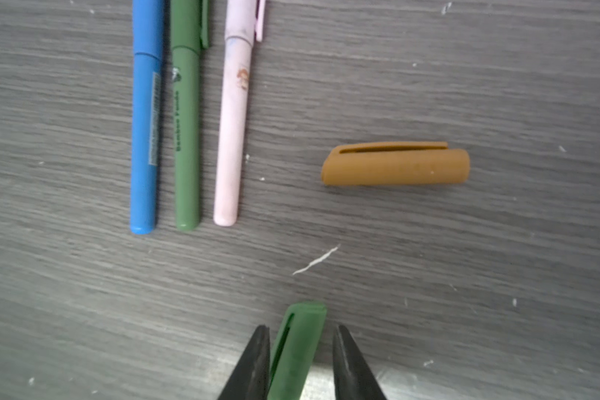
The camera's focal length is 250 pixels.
<question>quick one: does the green cap at column 304, row 317 move right or left to get to the blue pen at column 139, row 125?</question>
<answer>left</answer>
<question>If someone slid the green cap at column 304, row 317 over to the blue pen at column 139, row 125, would it travel up or down in the frame?</question>
<answer>up</answer>
<question>Horizontal direction for moving the blue pen at column 139, row 125 to the pale pink pen at column 245, row 13? (left/right)</question>
<answer>right</answer>
<question>Vertically in the frame, which direction is the pale pink pen at column 245, row 13 from the blue pen at column 139, row 125: down or up?</question>
<answer>up</answer>
